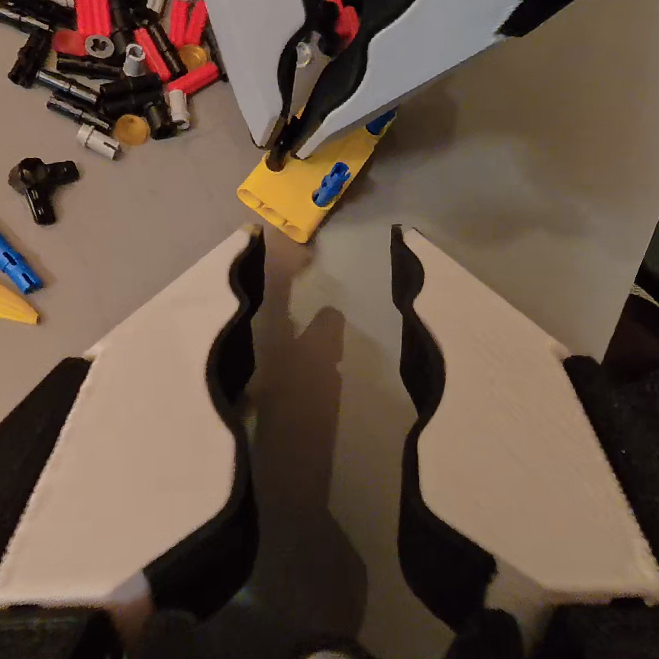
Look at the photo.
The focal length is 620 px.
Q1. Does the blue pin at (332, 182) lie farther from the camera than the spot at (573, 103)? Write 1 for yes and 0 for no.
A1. 0

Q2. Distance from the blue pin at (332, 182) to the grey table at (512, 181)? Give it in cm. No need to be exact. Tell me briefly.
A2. ~8cm

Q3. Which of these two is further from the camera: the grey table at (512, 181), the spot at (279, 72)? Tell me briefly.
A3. The grey table at (512, 181) is further away.

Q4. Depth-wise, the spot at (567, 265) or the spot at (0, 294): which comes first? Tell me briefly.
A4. It looks like the spot at (0, 294) is nearer.

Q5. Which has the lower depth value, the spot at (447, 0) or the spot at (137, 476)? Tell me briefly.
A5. Closer: the spot at (137, 476)

